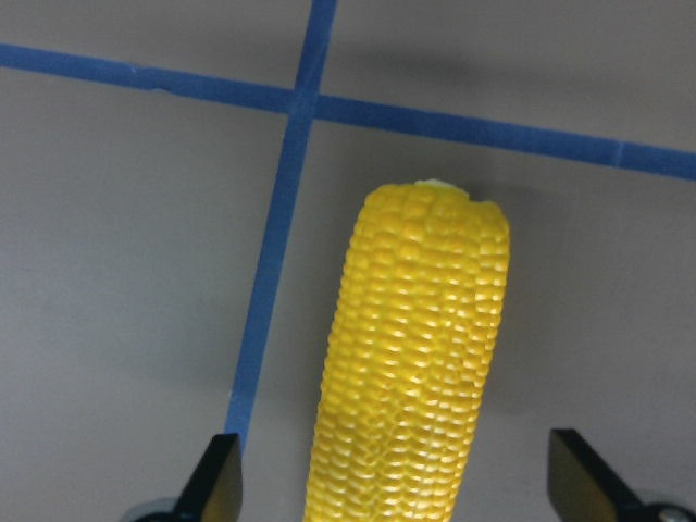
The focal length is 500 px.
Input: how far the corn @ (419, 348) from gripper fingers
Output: about 38 millimeters
